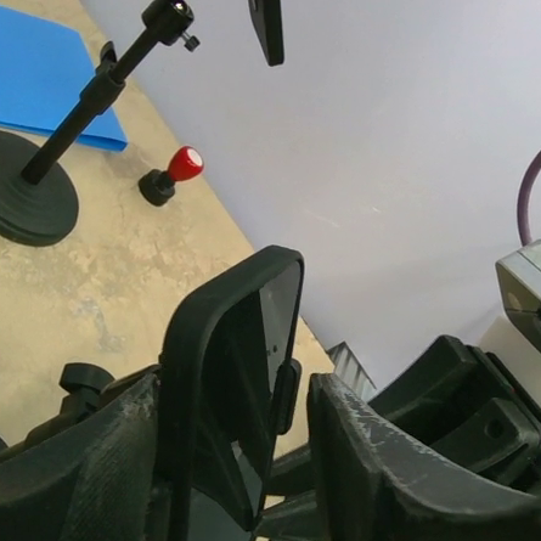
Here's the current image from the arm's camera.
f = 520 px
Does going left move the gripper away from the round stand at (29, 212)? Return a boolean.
False
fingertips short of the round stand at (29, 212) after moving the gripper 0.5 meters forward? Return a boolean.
False
